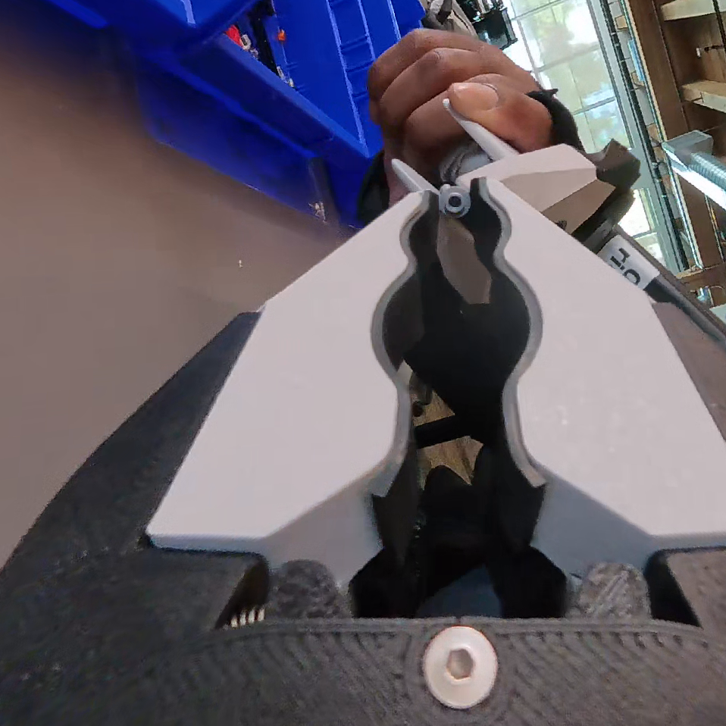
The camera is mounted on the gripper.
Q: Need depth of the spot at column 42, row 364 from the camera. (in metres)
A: 0.247 metres
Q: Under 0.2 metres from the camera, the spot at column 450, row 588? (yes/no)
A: no
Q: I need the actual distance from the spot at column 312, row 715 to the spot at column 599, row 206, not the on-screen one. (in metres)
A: 0.203 metres
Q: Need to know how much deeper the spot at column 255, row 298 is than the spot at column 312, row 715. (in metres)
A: 0.329 metres
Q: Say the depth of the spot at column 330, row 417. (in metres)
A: 0.081 metres
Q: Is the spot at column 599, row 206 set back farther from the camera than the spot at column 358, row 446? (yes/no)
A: yes
